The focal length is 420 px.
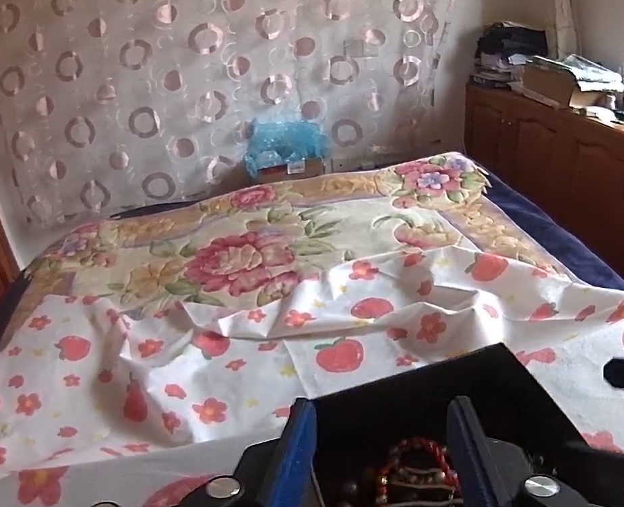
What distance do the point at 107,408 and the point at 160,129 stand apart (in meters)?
1.458

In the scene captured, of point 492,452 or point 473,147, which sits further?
point 473,147

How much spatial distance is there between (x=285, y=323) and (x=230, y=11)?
1.507 meters

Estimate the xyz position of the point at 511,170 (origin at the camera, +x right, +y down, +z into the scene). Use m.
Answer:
(0.921, -0.414, 1.777)

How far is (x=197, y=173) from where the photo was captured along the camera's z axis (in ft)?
6.240

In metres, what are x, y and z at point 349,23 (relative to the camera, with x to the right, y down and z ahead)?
(0.128, -1.072, 1.712)

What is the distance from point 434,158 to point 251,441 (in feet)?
4.124

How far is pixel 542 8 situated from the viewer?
1611 mm

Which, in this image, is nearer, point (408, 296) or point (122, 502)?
point (122, 502)

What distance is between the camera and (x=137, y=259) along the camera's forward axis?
1050 mm

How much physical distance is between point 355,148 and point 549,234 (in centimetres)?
121.0

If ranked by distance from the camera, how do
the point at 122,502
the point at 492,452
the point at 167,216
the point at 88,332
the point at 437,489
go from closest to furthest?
the point at 492,452, the point at 437,489, the point at 122,502, the point at 88,332, the point at 167,216

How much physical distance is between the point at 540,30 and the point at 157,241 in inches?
76.61

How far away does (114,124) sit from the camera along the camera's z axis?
1682 mm

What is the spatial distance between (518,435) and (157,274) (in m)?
0.939

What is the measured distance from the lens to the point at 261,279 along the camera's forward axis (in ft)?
2.971

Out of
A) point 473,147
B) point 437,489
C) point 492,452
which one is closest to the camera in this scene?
point 492,452

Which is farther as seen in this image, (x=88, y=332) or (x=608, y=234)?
(x=608, y=234)

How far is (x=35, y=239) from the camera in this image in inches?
69.86

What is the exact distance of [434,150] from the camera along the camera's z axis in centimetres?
208.2

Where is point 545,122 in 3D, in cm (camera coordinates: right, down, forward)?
(94.6, -58.4, 148.5)

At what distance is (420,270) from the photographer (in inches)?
31.65

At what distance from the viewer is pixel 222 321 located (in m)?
0.769
